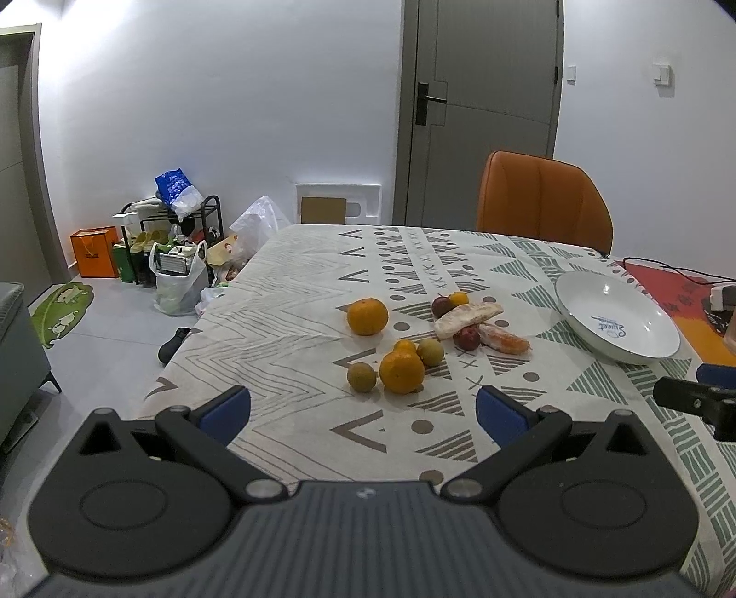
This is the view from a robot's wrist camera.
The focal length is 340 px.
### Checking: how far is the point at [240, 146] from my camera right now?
1.68m.

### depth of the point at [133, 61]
1.31m.

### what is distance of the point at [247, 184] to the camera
1.80m.

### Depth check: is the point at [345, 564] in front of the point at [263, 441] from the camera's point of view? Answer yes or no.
Yes.

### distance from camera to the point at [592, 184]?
0.85m.

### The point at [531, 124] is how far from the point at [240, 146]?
1.64m.

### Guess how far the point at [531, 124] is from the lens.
1.55m.

